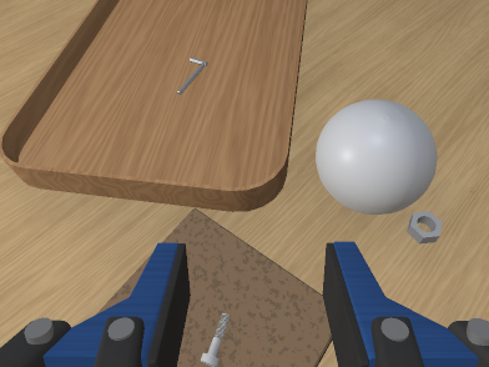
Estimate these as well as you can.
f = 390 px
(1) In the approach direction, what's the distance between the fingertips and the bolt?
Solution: 39mm
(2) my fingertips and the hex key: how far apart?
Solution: 246mm
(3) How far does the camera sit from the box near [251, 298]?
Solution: 181mm
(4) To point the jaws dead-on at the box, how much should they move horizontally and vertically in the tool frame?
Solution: 1mm left / 68mm down
